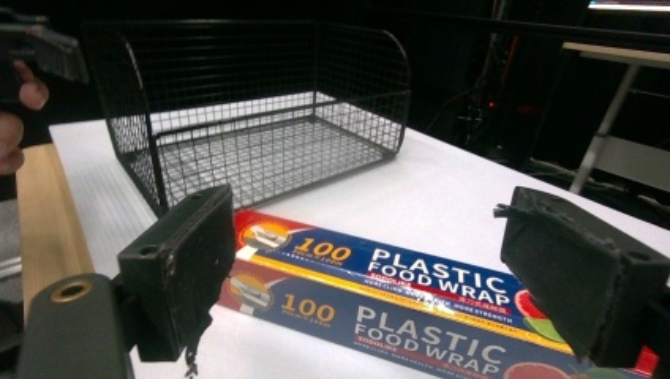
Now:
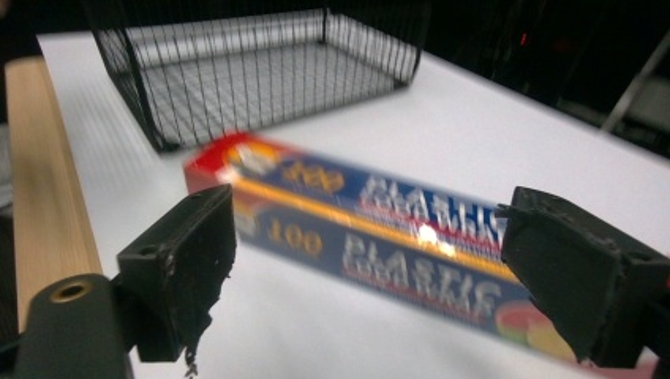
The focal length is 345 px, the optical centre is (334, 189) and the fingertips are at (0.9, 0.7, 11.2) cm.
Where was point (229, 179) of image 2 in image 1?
[244, 253]
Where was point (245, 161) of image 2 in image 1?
[258, 237]
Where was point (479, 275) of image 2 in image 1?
[484, 333]
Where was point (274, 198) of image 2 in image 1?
[286, 269]
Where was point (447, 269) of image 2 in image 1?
[453, 330]
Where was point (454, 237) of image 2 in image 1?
[456, 300]
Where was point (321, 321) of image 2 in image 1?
out of view
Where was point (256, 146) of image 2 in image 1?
[267, 223]
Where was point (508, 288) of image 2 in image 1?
[511, 344]
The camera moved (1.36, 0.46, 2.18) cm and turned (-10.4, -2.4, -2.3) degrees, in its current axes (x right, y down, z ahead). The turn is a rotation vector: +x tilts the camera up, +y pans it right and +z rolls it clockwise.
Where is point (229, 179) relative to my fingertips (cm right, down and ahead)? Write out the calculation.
In image 1: (244, 253)
Lens distortion: small
Without the rotation = (244, 253) rotated by (10.4, 2.4, 2.3) degrees = (259, 186)
Parallax in x = 259 − 229 = 30 px
Pixels from centre = 259 − 334 = -75 px
Depth = (focal length × move right − pixels from centre × move ahead) / parallax = (345 × 1.36 − (-75) × 2.18) / 30 = (469.2 − (-163.5)) / 30 = 632.7 / 30 = 21.1 cm
Right of the camera = (x − centre x) × depth / focal length = (229 − 334) × 21.1 / 345 = -6.4 cm
Down from the camera = (y − centre y) × depth / focal length = (179 − 189) × 21.1 / 345 = -0.6 cm
From the fingertips = (right, down, depth) − fingertips = (-6.4, -0.6, 21.1) − (0.9, 0.7, 11.2) = (-7.3, -1.3, 9.9) cm
Would closing now pinch that exact spot? no
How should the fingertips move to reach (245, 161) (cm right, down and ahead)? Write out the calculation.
In image 1: (258, 237)
Lens distortion: small
Without the rotation = (258, 237) rotated by (10.4, 2.4, 2.3) degrees = (273, 171)
Parallax in x = 273 − 245 = 28 px
Pixels from centre = 273 − 334 = -61 px
Depth = (focal length × move right − pixels from centre × move ahead) / parallax = (345 × 1.36 − (-61) × 2.18) / 28 = (469.2 − (-132.98)) / 28 = 602.18 / 28 = 21.5 cm
Right of the camera = (x − centre x) × depth / focal length = (245 − 334) × 21.5 / 345 = -5.5 cm
Down from the camera = (y − centre y) × depth / focal length = (161 − 189) × 21.5 / 345 = -1.7 cm
From the fingertips = (right, down, depth) − fingertips = (-5.5, -1.7, 21.5) − (0.9, 0.7, 11.2) = (-6.4, -2.4, 10.3) cm
Would closing now pinch that exact spot? no
